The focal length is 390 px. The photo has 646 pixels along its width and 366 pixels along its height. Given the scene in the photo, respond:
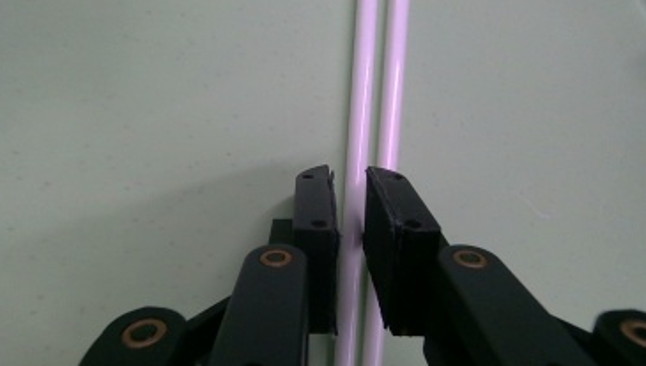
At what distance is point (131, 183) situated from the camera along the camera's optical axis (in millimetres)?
92

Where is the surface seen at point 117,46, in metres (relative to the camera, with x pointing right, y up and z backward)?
(-0.053, 0.035, -0.098)

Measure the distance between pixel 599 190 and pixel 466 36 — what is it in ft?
0.30

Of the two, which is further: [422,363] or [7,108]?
[422,363]

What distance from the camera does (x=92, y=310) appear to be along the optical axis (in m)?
0.08

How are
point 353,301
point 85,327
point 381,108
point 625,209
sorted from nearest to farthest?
1. point 85,327
2. point 353,301
3. point 381,108
4. point 625,209

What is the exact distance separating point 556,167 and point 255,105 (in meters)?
0.13

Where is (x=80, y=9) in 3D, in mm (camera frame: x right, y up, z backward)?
(-61, 44, -96)

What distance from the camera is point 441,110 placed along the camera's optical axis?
14.2 cm

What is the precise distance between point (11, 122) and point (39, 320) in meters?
0.04

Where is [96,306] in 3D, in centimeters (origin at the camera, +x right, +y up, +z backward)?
(-5.0, -2.8, -8.2)

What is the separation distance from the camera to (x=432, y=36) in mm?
149

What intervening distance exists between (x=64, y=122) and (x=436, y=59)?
0.406ft

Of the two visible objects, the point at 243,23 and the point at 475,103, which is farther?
the point at 475,103

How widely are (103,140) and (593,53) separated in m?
0.22

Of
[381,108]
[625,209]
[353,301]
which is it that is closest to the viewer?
[353,301]

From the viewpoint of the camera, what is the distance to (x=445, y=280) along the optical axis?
0.07 metres

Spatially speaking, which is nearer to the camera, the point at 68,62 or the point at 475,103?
the point at 68,62

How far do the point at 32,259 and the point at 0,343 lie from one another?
17 millimetres

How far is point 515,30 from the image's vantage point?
0.17 meters

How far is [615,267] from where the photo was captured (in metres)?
0.17

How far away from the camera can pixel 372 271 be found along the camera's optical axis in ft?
0.30

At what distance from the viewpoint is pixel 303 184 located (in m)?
0.10
